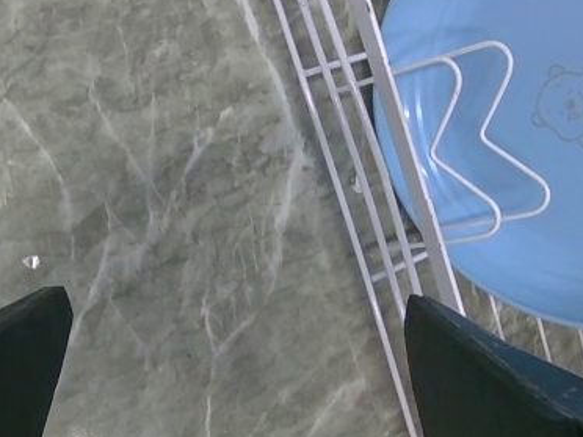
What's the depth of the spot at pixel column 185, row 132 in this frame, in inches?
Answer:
Around 12.0 inches
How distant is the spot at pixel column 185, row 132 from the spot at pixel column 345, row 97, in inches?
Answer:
Around 3.7 inches
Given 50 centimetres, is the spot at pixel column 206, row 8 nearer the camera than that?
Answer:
Yes
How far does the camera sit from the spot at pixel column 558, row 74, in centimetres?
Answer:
Around 28.2 centimetres
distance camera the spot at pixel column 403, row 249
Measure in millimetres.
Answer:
Around 341 millimetres
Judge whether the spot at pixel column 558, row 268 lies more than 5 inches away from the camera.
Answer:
Yes
